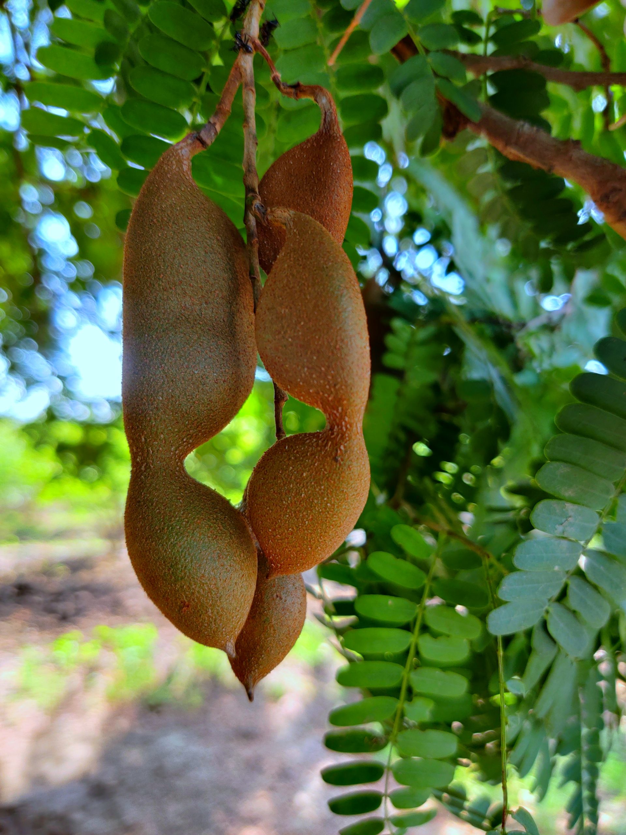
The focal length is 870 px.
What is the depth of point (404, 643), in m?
0.243
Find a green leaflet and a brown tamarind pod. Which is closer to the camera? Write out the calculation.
Green leaflet: at (564, 519), depth ≈ 23.4 cm
Brown tamarind pod: at (185, 398), depth ≈ 17.2 cm
Comparison: 17.2 < 23.4
Closer to the camera: brown tamarind pod
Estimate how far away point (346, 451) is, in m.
0.166
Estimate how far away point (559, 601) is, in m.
0.248
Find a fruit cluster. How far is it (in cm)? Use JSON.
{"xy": [215, 382], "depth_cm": 17.4}
